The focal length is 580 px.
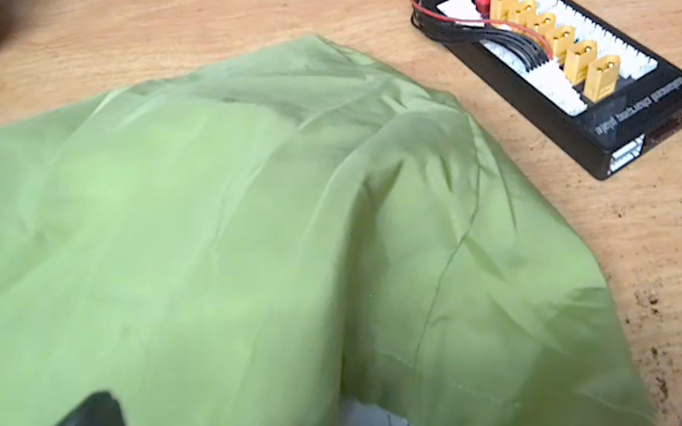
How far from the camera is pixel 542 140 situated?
10.13 inches

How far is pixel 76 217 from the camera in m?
0.209

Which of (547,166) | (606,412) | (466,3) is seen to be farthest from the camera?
(466,3)

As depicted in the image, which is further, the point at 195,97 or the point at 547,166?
the point at 547,166

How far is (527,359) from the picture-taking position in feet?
0.588

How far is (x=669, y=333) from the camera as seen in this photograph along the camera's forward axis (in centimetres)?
20.0

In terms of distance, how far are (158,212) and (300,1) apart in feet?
0.675

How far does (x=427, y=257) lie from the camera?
0.181m

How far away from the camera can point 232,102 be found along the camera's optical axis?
19.8 centimetres

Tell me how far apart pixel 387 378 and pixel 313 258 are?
0.045 m

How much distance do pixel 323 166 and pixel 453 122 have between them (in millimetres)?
49

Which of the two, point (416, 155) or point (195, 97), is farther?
point (195, 97)

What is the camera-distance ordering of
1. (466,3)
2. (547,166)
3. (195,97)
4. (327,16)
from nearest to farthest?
(195,97), (547,166), (466,3), (327,16)

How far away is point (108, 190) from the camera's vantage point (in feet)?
0.674

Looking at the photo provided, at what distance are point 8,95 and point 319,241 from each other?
24.9 cm

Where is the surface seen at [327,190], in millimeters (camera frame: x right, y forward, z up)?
(-3, 175, 7)

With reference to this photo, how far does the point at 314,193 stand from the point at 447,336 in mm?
57

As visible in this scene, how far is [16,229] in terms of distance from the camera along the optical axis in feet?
0.692

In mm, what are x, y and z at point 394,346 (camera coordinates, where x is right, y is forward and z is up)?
(17, 185, -36)

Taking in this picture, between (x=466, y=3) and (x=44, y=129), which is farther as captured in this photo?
(x=466, y=3)

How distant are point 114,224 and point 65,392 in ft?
0.150

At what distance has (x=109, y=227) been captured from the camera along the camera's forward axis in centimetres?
20.0

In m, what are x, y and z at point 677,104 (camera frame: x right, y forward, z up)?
(0.148, 0.237, 0.044)
